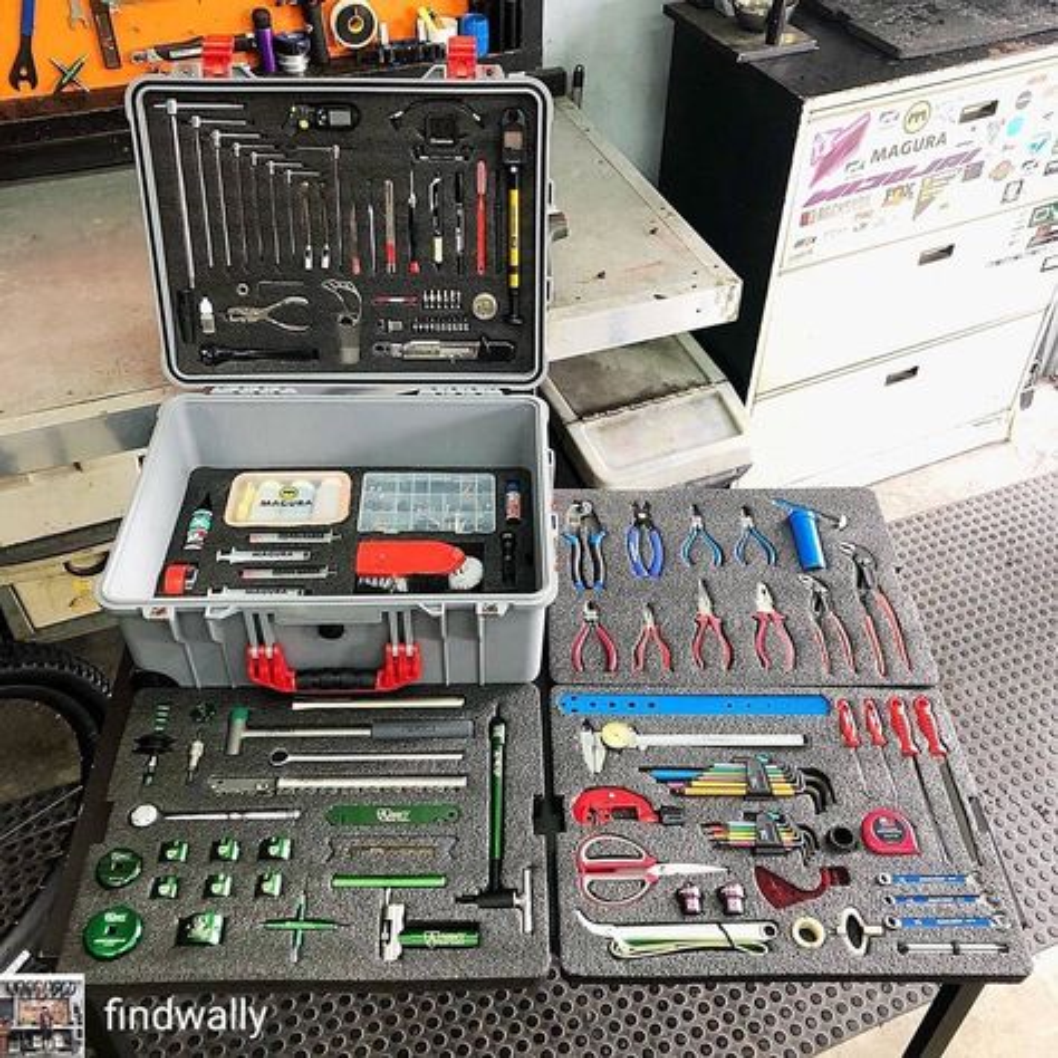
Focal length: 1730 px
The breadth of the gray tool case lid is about 0.51 metres.
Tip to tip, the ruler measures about 0.32 metres.
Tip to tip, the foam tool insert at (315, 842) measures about 0.50 metres.
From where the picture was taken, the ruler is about 2.07 metres away.
